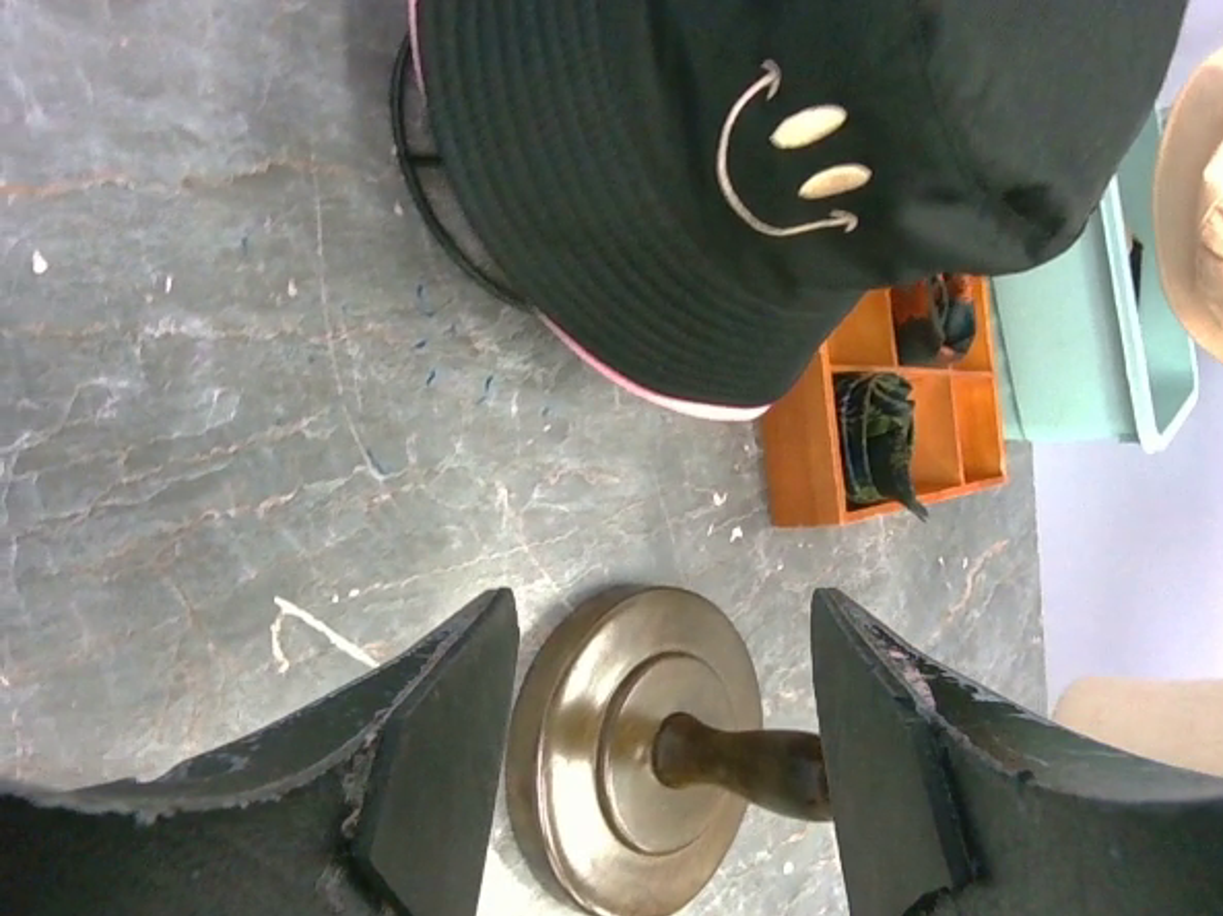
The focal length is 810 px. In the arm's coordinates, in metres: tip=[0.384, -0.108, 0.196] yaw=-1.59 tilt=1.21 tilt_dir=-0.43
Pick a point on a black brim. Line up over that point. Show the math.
Black brim: at (557, 180)
Spot straight below the gripper: (279, 608)
Error right in the picture ≈ 0.034 m
Error up in the picture ≈ 0.128 m
Picture right, in the arm's axes = (cos(yaw), sin(yaw)) = (cos(-1.59), sin(-1.59)) = (-0.019, -1.000)
Picture up, in the arm's axes = (-sin(yaw), cos(yaw)) = (1.000, -0.019)
Move = error right * picture right + error up * picture up = 0.034 * (-0.019, -1.000) + 0.128 * (1.000, -0.019) = (0.127, -0.036) m
New position = tip + move = (0.384, -0.108) + (0.127, -0.036) = (0.511, -0.144) m
Distance to move = sqrt(0.127^2 + (-0.036)^2) = 0.132 m
Already lined up (within 0.02 m)? 0.132 >= 0.02, so no
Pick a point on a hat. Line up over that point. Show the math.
Hat: at (689, 176)
Spot straight below the gripper: (279, 608)
Error right in the picture ≈ 0.059 m
Error up in the picture ≈ 0.126 m
Picture right, in the arm's axes = (cos(yaw), sin(yaw)) = (cos(-1.59), sin(-1.59)) = (-0.019, -1.000)
Picture up, in the arm's axes = (-sin(yaw), cos(yaw)) = (1.000, -0.019)
Move = error right * picture right + error up * picture up = 0.059 * (-0.019, -1.000) + 0.126 * (1.000, -0.019) = (0.125, -0.061) m
New position = tip + move = (0.384, -0.108) + (0.125, -0.061) = (0.509, -0.169) m
Distance to move = sqrt(0.125^2 + (-0.061)^2) = 0.139 m
Already lined up (within 0.02 m)? 0.139 >= 0.02, so no
